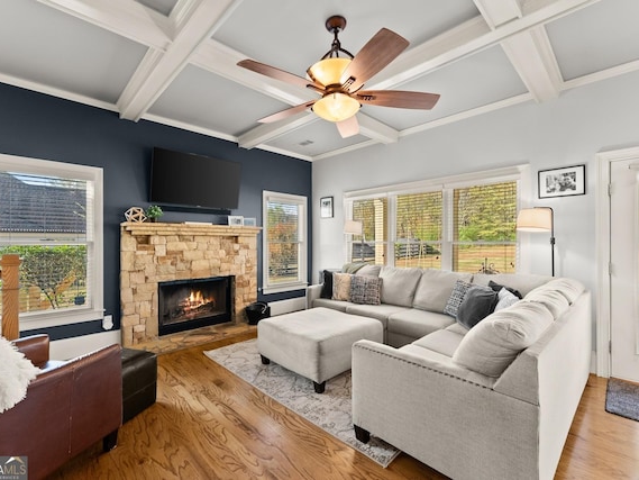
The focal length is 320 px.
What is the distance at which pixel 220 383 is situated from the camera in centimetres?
281

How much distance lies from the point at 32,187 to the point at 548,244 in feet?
17.3

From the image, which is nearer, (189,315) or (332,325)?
(332,325)

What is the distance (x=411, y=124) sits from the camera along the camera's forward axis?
4223mm

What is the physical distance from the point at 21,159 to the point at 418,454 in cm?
415

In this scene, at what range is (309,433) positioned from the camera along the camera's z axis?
2.11m

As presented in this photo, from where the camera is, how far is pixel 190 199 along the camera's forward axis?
13.6ft

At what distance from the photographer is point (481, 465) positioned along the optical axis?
149 cm

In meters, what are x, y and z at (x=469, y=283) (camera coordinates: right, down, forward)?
(1.60, 0.47, 3.42)

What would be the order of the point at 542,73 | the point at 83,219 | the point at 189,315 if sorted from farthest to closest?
the point at 189,315 → the point at 83,219 → the point at 542,73

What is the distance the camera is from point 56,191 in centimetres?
329

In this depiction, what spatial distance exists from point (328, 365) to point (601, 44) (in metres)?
3.36

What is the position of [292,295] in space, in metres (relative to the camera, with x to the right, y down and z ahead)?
(-0.47, 0.95, 5.51)

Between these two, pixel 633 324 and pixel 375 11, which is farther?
pixel 633 324

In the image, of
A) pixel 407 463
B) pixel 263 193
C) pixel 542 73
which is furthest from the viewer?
pixel 263 193

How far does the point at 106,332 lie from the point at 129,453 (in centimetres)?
211

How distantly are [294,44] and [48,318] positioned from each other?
355 cm

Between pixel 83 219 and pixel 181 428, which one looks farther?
pixel 83 219

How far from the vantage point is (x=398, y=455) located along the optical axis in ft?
6.17

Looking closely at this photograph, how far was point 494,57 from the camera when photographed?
107 inches

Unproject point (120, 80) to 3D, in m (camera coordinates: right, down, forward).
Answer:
(-1.93, -1.54, 3.06)

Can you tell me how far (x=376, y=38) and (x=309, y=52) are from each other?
3.51 feet

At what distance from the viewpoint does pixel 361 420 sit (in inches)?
77.5
